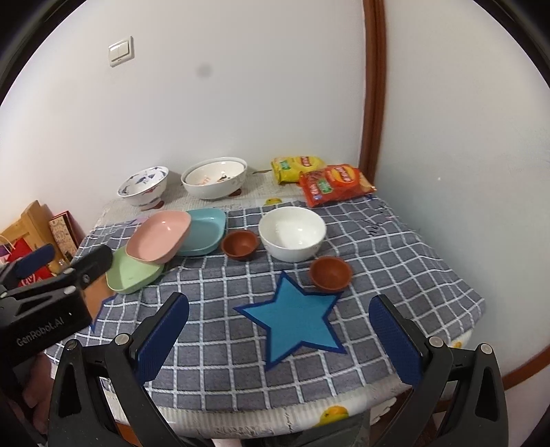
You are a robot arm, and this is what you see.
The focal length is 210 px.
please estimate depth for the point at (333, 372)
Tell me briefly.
Close to 9.3 in.

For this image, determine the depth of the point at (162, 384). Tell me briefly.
Maybe 8.4 in.

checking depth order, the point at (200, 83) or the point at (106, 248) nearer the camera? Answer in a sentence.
It's the point at (106, 248).

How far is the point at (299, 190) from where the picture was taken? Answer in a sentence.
That's 23.4 in.

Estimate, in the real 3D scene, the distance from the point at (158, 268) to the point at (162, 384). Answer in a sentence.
That's roughly 8.3 in.

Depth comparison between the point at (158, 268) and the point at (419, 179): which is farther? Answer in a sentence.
It's the point at (419, 179).

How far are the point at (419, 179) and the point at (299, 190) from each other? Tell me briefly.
Looks like 14.3 in.

